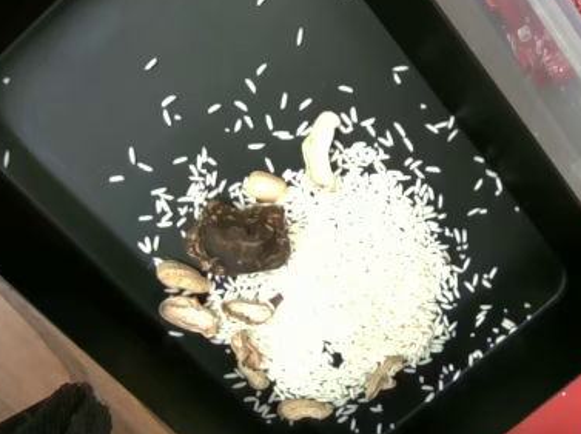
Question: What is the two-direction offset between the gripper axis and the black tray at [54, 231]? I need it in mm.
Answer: Left 128 mm; down 23 mm

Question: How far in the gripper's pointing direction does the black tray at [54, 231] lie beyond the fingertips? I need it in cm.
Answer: 12.5 cm

